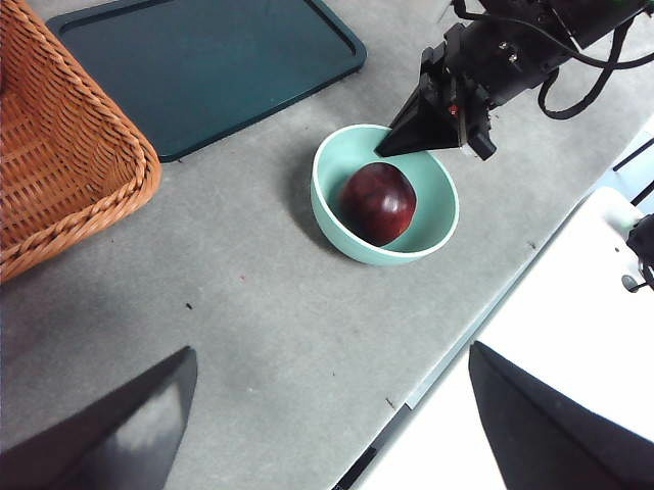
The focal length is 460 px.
Question: Is it the case that the point at column 383, row 135 lies farther from the camera than the point at column 95, row 417? Answer yes or no.
Answer: yes

Question: Work out which of the point at column 258, row 69 and the point at column 452, row 412 is closer to the camera.
Answer: point at column 452, row 412

Question: What's the depth to the point at column 98, row 246? (Unit: cm)
Answer: 32.2

Question: What's the as-the-crow-flies distance from the point at column 513, row 235 to the point at column 452, row 412? (Unit: cm)
Answer: 18.7

Question: From the camera's point of view, is the point at column 513, row 235 or the point at column 437, row 329 farther away?
Answer: point at column 513, row 235

